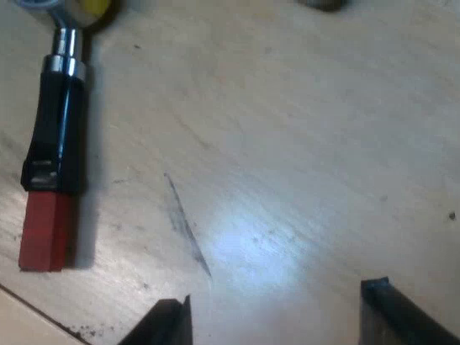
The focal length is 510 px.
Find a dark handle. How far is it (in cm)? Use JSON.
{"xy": [52, 167], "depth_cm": 30.8}
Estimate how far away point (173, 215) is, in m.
0.32
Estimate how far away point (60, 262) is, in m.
0.31
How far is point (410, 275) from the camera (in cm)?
29.5
